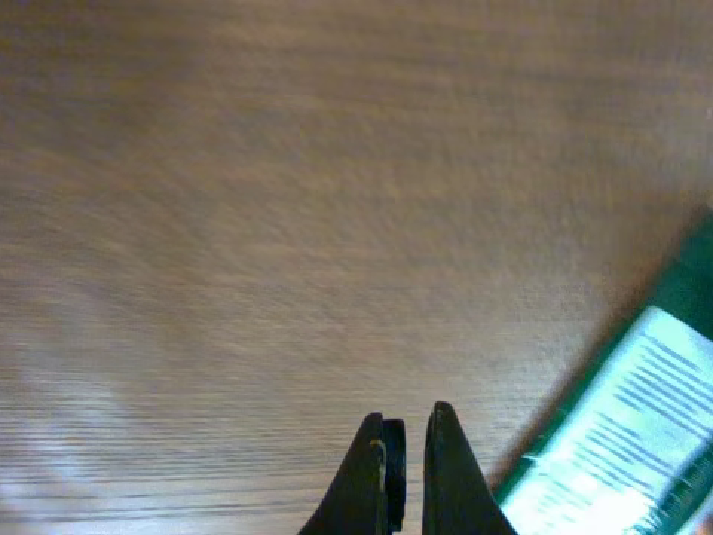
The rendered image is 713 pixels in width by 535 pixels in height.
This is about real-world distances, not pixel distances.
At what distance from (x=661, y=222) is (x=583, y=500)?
128 mm

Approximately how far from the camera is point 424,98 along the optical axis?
0.157 meters

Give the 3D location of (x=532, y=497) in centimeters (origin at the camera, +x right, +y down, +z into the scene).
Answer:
(7.8, 10.2, 20.7)

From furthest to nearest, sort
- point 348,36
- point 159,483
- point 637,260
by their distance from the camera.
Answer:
point 159,483, point 637,260, point 348,36

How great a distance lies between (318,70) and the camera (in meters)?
0.155

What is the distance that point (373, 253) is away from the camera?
0.569 ft

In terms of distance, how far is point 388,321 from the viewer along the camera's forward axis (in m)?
0.182

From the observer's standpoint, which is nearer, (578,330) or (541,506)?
(578,330)

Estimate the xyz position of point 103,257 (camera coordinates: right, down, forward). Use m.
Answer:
(-0.087, -0.003, 0.174)

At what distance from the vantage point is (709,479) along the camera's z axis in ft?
0.667

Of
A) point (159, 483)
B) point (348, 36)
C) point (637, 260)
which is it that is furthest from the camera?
point (159, 483)

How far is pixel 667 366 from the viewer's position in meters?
0.187

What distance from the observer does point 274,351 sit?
0.609 ft

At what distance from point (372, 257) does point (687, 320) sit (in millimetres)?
128

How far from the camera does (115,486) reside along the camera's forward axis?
204 mm

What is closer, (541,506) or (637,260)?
(637,260)

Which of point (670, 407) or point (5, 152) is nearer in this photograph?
point (5, 152)

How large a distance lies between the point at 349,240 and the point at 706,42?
137 mm

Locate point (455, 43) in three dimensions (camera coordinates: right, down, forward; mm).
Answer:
(32, -71, 152)

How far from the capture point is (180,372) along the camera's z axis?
18.8cm

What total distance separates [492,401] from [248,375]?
0.319ft

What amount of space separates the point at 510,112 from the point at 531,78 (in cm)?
1.2

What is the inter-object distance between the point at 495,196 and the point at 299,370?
9.8 centimetres
